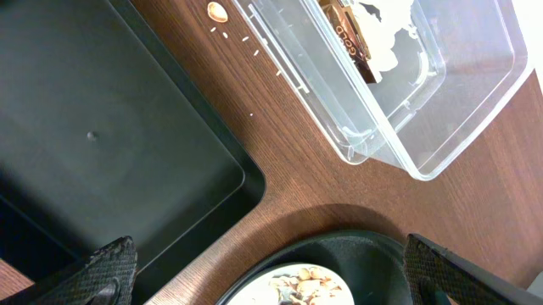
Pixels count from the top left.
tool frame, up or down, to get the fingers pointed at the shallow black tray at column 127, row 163 Move the gripper down.
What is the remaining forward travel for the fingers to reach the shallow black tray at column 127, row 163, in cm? 14.8 centimetres along the approach axis.
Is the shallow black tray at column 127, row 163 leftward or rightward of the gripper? For the shallow black tray at column 127, row 163, it's left.
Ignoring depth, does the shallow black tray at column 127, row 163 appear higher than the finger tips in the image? Yes.
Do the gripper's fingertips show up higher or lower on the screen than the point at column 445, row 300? The gripper's fingertips are higher in the picture.
